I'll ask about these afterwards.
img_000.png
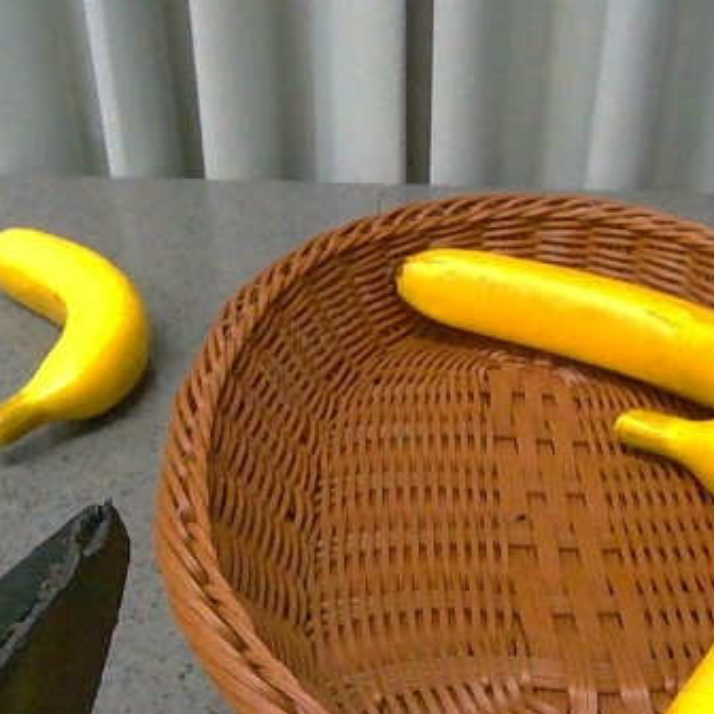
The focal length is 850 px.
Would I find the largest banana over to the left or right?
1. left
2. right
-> 2. right
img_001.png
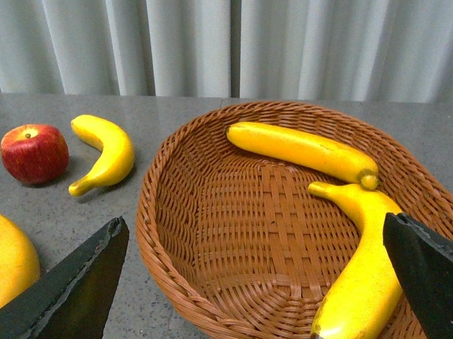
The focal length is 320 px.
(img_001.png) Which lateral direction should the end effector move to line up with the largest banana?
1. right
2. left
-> 2. left
